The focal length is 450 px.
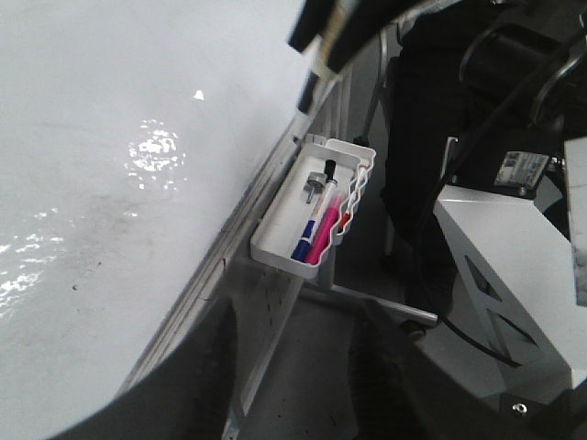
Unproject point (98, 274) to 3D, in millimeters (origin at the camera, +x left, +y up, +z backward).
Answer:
(113, -42, -264)

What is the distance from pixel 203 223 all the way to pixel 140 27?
0.15 metres

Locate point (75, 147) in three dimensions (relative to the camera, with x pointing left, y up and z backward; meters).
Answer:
(0.132, 0.033, -0.276)

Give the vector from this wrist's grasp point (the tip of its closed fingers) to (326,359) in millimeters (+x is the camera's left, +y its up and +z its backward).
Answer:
(-85, -375, -1054)

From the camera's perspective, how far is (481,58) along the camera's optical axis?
412 mm

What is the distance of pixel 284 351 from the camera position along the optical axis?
46.62 inches

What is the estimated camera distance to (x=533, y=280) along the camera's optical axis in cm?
47.1

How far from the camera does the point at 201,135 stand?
34.6cm

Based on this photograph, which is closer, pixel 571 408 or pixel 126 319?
pixel 126 319

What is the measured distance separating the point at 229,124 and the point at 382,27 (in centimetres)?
17.3

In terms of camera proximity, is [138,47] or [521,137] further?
[521,137]

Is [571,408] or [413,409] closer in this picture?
[413,409]

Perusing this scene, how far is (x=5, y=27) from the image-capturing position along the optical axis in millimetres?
264

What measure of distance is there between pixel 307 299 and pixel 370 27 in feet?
3.69

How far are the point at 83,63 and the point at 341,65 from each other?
0.17 m

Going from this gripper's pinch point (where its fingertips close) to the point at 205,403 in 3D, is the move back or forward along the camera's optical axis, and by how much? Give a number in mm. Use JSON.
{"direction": "back", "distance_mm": 33}

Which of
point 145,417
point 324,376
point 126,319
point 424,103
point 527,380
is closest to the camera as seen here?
point 145,417

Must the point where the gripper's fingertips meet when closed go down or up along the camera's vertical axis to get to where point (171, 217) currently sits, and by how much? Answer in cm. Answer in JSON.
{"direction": "up", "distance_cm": 2.2}

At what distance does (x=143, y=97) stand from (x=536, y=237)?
0.41 metres

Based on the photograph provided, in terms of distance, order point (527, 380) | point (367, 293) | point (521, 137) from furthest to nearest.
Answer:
point (367, 293), point (527, 380), point (521, 137)

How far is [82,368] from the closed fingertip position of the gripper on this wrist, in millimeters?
180

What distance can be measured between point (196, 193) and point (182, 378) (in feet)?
0.85

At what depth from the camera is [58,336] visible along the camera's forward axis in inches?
9.47

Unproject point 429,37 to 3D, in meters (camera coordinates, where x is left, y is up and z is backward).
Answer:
(-0.303, 0.368, -1.018)

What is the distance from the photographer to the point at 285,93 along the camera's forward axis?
0.43 m

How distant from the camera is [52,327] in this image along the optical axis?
0.24 meters

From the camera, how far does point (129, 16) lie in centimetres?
32.9
